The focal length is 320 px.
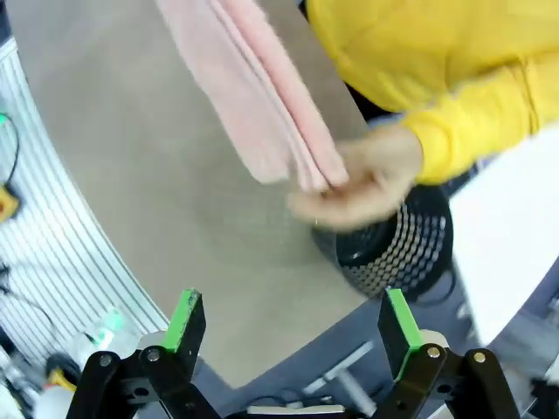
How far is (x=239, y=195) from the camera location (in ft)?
2.070

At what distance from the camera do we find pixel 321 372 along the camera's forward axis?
5.878ft

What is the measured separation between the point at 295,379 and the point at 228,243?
1.484 m

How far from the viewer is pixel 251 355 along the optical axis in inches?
26.67

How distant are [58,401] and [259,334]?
1.476 ft

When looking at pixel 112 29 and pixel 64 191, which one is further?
pixel 64 191

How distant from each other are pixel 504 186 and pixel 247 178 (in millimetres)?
795

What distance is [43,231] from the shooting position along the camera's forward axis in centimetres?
66.2

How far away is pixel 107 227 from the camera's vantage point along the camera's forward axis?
57.5 centimetres

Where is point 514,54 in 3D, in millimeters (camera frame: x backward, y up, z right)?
(-351, 252, 368)

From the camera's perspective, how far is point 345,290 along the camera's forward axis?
0.712 m

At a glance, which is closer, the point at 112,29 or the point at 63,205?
the point at 112,29

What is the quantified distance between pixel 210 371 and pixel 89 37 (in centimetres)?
168.9

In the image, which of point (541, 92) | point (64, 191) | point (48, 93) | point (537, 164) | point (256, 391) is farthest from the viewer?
point (256, 391)

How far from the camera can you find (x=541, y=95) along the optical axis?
1.192 ft

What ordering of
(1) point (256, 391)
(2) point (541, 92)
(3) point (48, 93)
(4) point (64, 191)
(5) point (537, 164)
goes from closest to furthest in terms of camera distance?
(2) point (541, 92) → (3) point (48, 93) → (4) point (64, 191) → (5) point (537, 164) → (1) point (256, 391)

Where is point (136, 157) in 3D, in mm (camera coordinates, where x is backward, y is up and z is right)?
(-574, 113, -284)

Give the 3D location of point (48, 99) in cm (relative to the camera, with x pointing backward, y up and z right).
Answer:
(-50.8, 24.4, -49.1)

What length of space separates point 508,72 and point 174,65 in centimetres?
61.7

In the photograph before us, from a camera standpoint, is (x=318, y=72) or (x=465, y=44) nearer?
(x=465, y=44)

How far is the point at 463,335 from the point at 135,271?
7.622 ft

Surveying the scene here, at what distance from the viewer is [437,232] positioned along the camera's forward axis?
1.850 feet

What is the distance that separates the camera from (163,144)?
0.584 meters
